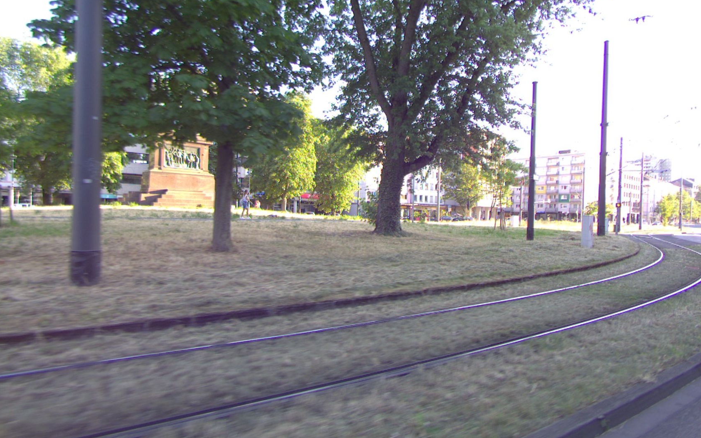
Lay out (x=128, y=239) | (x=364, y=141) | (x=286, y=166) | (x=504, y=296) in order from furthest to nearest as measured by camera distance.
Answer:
(x=286, y=166)
(x=364, y=141)
(x=128, y=239)
(x=504, y=296)

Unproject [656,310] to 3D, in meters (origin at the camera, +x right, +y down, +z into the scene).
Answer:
(4.81, 1.38, 6.44)

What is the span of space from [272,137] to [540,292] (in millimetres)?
6229

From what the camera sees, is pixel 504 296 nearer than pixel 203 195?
Yes

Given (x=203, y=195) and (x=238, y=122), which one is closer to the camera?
(x=238, y=122)

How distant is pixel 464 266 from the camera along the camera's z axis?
9.23m

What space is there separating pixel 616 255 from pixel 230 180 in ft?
42.9

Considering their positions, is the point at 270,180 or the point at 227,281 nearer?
the point at 227,281

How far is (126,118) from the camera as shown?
23.0ft

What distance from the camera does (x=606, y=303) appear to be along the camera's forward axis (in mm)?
6809

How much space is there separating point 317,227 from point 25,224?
32.5 ft

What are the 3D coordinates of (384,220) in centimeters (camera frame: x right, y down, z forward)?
(138, 4, 1658)

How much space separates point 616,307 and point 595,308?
32cm

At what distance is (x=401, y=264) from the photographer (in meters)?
8.79

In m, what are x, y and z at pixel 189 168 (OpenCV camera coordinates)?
(-12.87, -3.84, 32.66)

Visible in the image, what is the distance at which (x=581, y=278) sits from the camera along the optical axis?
30.2 ft

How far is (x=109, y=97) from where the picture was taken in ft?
26.3

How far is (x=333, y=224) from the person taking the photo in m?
19.5

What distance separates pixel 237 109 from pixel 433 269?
16.1ft

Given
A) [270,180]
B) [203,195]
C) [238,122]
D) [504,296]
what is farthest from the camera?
[270,180]

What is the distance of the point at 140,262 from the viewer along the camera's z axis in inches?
300

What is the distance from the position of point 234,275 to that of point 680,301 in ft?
24.7

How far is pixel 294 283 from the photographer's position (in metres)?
6.70
